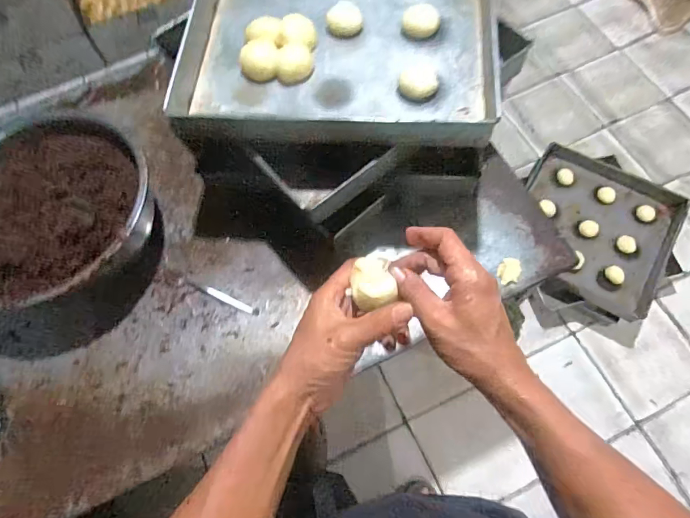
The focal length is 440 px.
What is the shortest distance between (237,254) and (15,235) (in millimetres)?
345

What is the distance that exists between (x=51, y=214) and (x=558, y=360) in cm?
136.2

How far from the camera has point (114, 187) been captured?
0.72 meters

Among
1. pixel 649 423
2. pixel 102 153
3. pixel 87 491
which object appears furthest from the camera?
pixel 649 423

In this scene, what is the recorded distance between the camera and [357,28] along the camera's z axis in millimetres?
698

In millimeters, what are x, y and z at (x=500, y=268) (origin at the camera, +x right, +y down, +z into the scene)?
(255, 16, 722)

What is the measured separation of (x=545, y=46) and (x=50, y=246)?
1846 millimetres

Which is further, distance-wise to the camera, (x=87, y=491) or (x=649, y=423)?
(x=649, y=423)

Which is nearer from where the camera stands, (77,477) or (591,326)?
(77,477)

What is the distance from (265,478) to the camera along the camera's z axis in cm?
35.3

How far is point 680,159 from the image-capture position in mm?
1589

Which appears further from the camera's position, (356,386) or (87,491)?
(356,386)

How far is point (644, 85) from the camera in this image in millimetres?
1782

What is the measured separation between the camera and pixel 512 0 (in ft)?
6.69

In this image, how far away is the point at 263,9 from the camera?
73.6 cm

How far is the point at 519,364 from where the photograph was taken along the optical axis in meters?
0.35

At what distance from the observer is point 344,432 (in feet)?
4.27

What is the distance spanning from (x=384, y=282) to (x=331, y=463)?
106.4 centimetres

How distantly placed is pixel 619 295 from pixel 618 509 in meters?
1.20

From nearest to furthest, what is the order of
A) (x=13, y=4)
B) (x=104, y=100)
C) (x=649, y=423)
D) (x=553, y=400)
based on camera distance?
(x=553, y=400), (x=104, y=100), (x=649, y=423), (x=13, y=4)

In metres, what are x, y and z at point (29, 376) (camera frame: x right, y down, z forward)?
(-0.505, 0.187, 0.704)

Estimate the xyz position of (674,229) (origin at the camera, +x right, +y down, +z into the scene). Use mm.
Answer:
(1029, -93, 1376)

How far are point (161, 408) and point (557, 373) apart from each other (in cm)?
116.5
